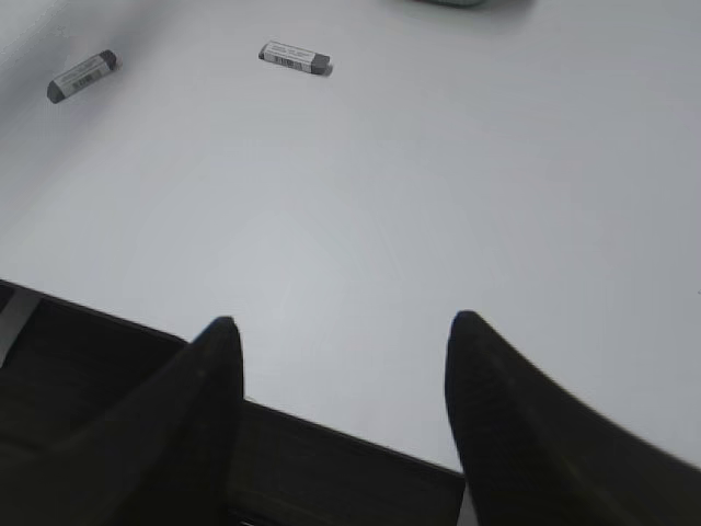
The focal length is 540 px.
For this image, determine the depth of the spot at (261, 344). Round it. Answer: Around 0.34 metres.
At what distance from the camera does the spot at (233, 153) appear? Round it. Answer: Around 0.42 metres.
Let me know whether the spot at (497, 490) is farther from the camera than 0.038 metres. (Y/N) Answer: Y.
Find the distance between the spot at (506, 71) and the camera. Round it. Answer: Around 0.45 metres.
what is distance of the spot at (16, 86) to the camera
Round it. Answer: Around 0.46 metres.
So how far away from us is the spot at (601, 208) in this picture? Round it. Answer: Around 0.38 metres.
